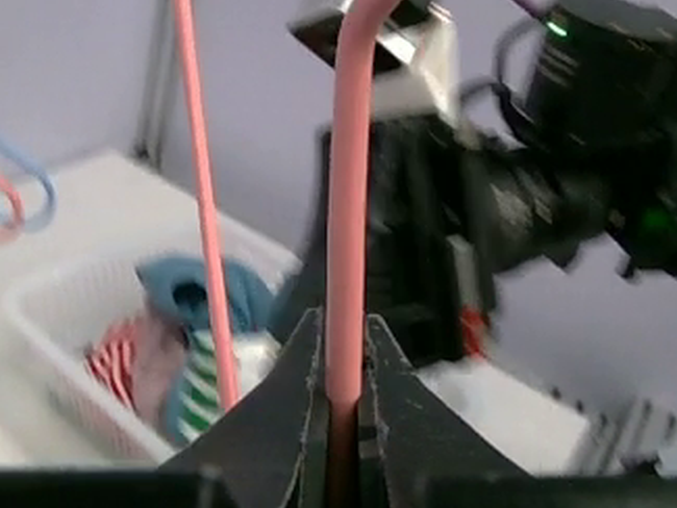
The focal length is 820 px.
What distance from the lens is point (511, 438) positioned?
0.827 metres

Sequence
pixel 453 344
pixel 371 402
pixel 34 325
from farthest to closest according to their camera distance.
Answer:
pixel 34 325 > pixel 453 344 > pixel 371 402

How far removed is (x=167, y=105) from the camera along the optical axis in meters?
1.121

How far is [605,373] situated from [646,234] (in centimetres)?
61.3

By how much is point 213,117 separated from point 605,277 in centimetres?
54.8

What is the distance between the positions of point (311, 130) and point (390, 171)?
0.728 metres

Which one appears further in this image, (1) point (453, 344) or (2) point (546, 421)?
(2) point (546, 421)

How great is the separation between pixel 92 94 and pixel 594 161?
2.633 ft

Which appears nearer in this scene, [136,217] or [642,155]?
[642,155]

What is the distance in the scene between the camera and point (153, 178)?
1064mm

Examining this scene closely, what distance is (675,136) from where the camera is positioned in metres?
0.364

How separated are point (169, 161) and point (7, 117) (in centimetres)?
27.2

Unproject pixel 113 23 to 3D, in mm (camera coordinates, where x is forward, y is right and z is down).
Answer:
(997, -276, -284)

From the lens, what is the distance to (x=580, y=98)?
34.0 centimetres

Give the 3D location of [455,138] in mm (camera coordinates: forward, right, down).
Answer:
(317, 46, -45)

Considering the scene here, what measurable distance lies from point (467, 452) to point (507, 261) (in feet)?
0.867

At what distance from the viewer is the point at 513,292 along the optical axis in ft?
3.178

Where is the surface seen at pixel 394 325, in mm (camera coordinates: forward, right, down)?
(314, 22, 28)

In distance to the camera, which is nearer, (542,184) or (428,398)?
(428,398)

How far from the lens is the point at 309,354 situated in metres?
0.121

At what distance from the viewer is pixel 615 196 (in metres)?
0.381

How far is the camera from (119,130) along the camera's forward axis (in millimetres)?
1108

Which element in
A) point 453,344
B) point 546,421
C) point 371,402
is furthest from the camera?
point 546,421
